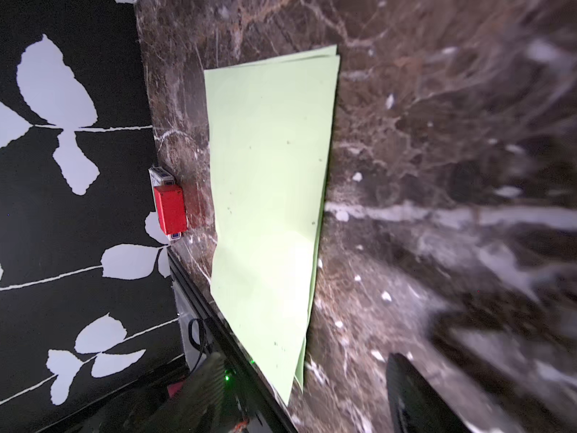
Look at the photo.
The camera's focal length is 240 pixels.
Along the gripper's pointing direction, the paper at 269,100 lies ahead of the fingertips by 0.10 metres.
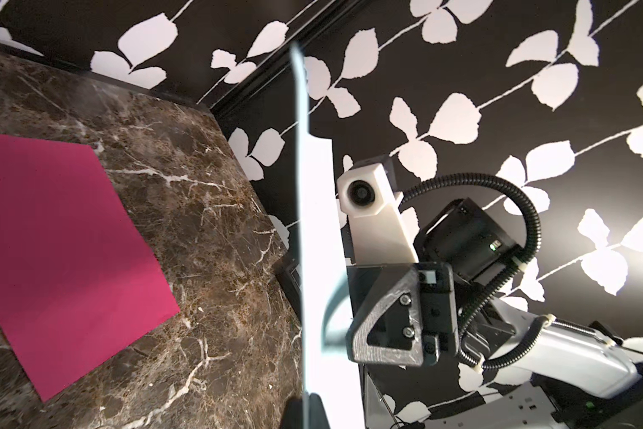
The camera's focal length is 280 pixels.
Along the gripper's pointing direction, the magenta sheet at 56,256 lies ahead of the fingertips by 0.16 metres.
